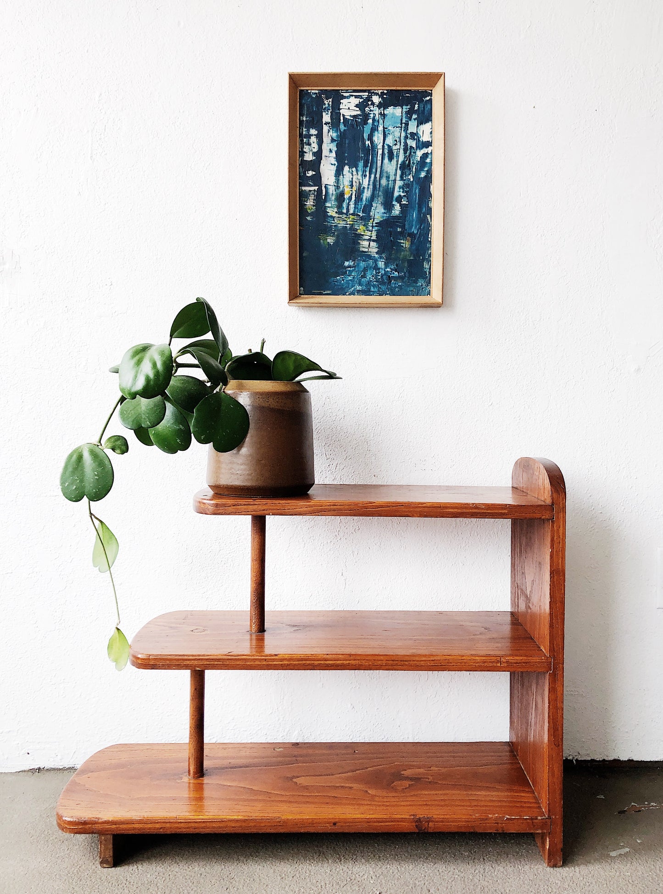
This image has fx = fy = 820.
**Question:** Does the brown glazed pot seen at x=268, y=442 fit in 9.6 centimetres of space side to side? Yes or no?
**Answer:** No

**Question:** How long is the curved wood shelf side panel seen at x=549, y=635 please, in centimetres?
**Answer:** About 54.5 centimetres

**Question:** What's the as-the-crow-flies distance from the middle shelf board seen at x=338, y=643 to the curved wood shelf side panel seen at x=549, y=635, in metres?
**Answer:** About 0.281 metres

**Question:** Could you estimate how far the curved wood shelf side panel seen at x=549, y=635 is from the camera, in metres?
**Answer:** About 1.078 metres

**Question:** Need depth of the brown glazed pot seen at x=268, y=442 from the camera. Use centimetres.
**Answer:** About 107.9 centimetres

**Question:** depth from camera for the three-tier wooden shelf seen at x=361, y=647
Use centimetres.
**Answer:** About 110.3 centimetres

